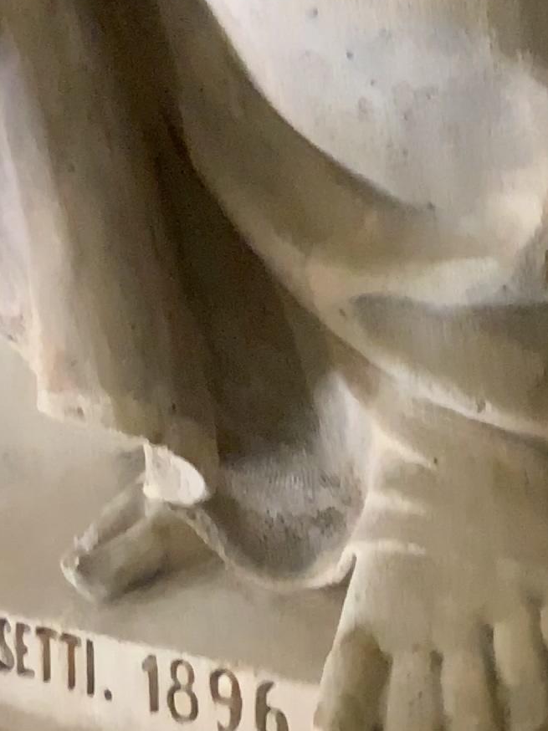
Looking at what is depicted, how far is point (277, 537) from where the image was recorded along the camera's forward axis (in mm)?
1247

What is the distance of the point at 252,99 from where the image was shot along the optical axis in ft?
3.68

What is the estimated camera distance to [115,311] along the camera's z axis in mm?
1058

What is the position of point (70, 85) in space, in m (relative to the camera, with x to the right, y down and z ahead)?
(-0.16, -0.22, 1.07)

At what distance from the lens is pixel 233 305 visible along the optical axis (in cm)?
124

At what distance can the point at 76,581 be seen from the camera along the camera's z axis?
1340 millimetres

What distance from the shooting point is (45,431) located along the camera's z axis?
2447mm

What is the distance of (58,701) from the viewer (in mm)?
1308

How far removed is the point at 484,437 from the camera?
1.05 m

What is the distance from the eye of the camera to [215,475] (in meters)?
1.18
